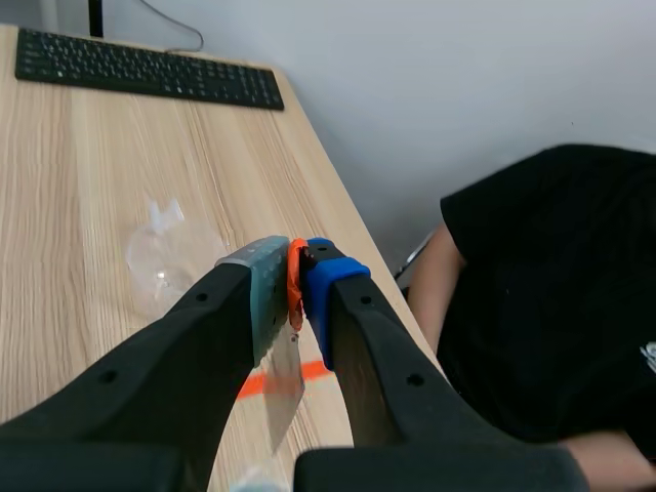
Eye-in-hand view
Question: Depth check: is the spot at (632,31) in front of the spot at (530,135) from the camera's point of view?
Answer: Yes.

Question: From this vantage point, how far off is the spot at (242,30)?
Answer: 83.6 centimetres.

Question: depth of the spot at (391,268)
Answer: 114.1 centimetres.

Question: between the spot at (241,31) and the spot at (93,350) which is further from camera
Answer: The spot at (241,31).

Question: Give the depth of the spot at (605,448) relative to the camera.
Answer: 60.6 centimetres.

Question: For the log: distance between the spot at (391,268) and the spot at (530,135)?
Answer: 50.2 centimetres.

Question: Please determine how far apart the spot at (632,31) and the spot at (242,30) are.
Answer: 71.6 centimetres.

Question: Using depth, how far is the spot at (241,31) from the spot at (605,448)?
Answer: 100.2 centimetres.

